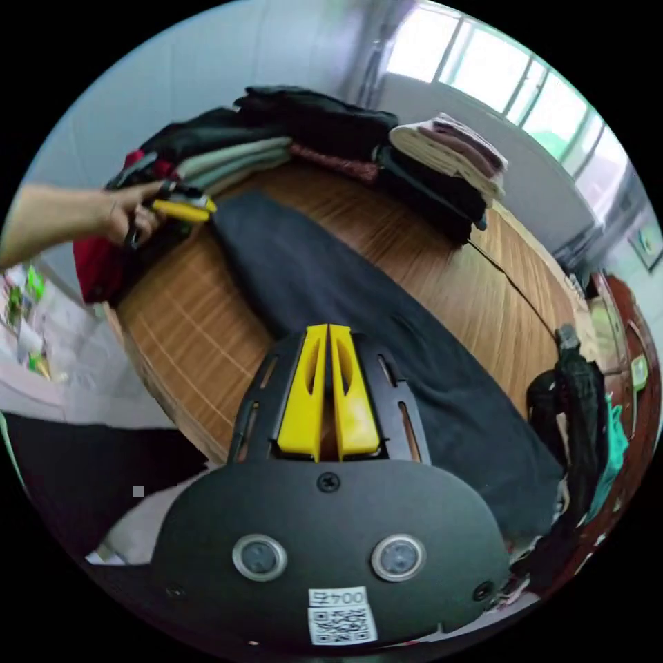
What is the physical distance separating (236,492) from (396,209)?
62.4 cm

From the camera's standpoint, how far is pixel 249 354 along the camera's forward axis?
10.89 inches

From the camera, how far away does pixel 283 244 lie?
12.75 inches

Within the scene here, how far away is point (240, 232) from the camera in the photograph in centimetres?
32.3

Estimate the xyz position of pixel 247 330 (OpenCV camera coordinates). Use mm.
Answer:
(-137, -10, 290)

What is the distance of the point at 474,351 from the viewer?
0.336m

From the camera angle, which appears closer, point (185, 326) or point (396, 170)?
point (185, 326)

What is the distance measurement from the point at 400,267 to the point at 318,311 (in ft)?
0.728

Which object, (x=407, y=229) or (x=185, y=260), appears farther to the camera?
(x=407, y=229)

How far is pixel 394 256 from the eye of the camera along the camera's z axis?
0.393 meters

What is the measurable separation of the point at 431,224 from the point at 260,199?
1.559 ft

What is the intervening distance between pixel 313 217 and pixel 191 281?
302 millimetres

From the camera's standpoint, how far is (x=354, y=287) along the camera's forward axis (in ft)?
1.031

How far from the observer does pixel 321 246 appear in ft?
1.112

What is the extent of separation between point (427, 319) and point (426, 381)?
0.366ft

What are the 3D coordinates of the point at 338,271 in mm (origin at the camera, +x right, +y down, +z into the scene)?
(9, -111, 322)

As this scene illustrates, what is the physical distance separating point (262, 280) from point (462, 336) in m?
0.391

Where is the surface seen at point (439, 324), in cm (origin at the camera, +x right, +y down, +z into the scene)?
(19.1, -2.2, 31.9)

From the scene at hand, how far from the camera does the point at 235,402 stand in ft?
0.816

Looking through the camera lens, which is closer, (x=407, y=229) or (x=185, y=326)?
(x=185, y=326)

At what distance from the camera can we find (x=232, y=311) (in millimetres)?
298
